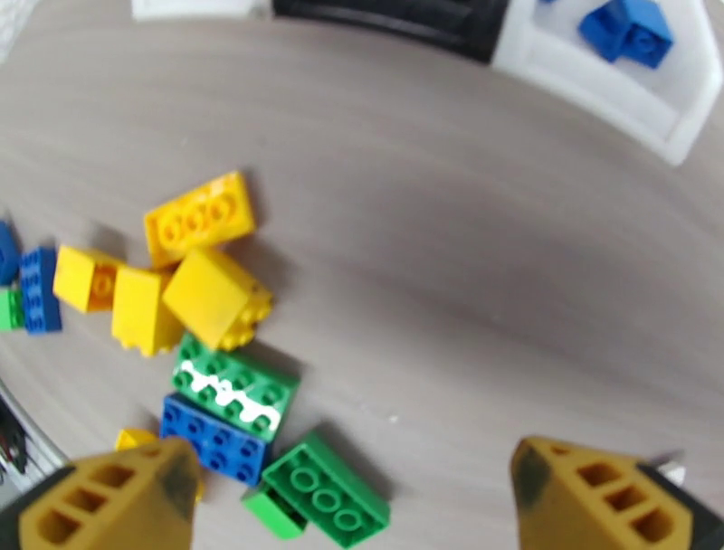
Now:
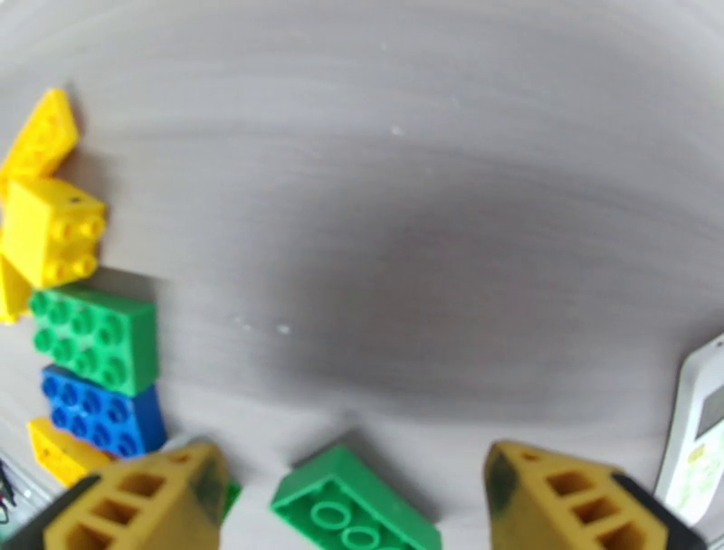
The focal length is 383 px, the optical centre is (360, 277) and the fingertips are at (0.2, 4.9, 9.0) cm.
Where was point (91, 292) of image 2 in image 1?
[251, 360]
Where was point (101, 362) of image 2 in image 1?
[250, 414]
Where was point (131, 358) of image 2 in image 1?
[279, 418]
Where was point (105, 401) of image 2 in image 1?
[238, 439]
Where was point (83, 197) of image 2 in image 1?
[258, 285]
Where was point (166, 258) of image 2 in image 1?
[316, 350]
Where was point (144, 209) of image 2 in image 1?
[308, 309]
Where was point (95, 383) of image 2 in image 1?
[232, 424]
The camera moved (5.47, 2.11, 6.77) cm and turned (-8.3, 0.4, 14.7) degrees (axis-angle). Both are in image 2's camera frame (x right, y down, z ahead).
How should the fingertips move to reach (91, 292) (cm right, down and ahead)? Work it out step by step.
In image 1: (251, 360)
Lens distortion: too large to triangulate
Depth ≈ 12.1 cm
Right of the camera ≈ -10.6 cm
Down from the camera ≈ 0.6 cm
Offset = (right, down, depth) − fingertips = (-10.6, 0.6, 12.1) − (0.2, 4.9, 9.0) = (-10.8, -4.3, 3.1) cm
Between the fingers? no
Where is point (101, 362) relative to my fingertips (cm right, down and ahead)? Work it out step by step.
In image 1: (250, 414)
Lens distortion: too large to triangulate
Depth ≈ 11.1 cm
Right of the camera ≈ -9.4 cm
Down from the camera ≈ 3.1 cm
Offset = (right, down, depth) − fingertips = (-9.4, 3.1, 11.1) − (0.2, 4.9, 9.0) = (-9.6, -1.8, 2.1) cm
Between the fingers? no
